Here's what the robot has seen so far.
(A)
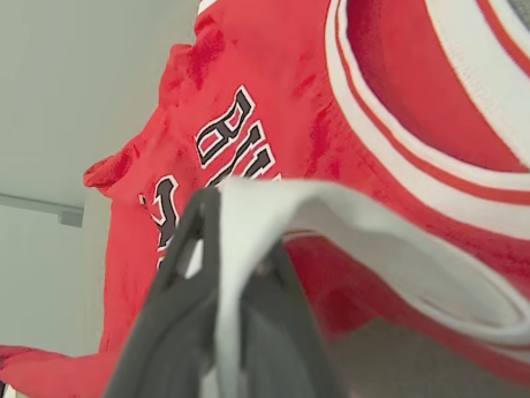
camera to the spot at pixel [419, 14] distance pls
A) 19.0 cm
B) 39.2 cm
A
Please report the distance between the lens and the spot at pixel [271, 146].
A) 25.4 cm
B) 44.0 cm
A
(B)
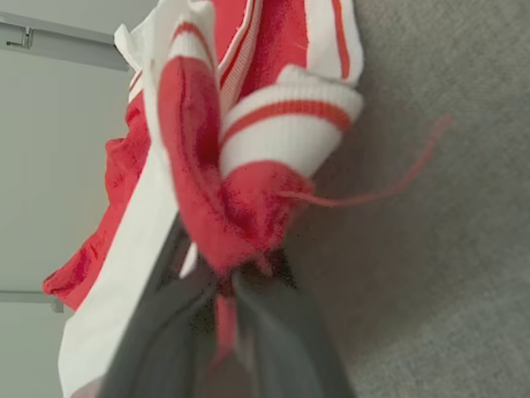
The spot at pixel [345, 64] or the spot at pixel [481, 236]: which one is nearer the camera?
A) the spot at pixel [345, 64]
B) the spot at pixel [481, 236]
B
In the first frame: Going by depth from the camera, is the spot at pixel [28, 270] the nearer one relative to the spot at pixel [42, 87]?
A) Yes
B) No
B
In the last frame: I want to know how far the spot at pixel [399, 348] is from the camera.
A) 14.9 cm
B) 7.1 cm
A
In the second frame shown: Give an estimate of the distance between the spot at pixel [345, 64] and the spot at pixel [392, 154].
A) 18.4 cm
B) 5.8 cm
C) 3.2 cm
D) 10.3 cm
C
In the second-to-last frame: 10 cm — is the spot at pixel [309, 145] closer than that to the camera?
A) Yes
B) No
B
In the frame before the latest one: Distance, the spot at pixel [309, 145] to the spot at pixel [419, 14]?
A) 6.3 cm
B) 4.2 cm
A
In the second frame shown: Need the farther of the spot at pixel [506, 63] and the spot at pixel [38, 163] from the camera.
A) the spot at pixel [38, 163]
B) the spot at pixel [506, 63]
A
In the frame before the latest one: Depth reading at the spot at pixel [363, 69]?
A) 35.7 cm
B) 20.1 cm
B
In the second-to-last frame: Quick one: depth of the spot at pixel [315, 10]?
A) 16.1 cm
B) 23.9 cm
B
